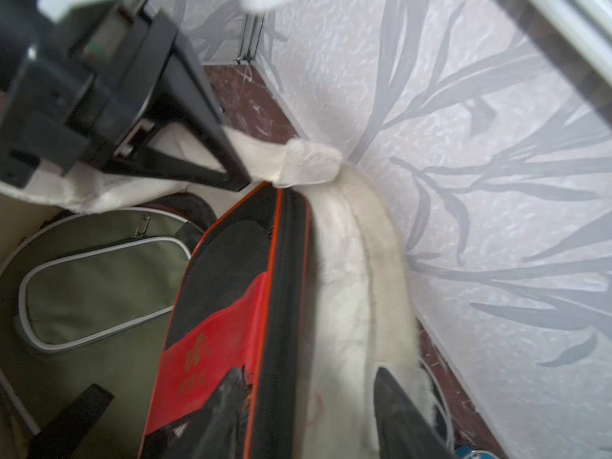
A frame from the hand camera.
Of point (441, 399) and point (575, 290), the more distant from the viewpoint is point (441, 399).
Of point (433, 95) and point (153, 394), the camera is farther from point (433, 95).
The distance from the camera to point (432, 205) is 44.9 centimetres.
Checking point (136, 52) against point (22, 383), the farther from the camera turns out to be point (22, 383).
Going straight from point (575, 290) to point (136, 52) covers 50.7 centimetres.
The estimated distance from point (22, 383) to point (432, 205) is 54.3 centimetres.
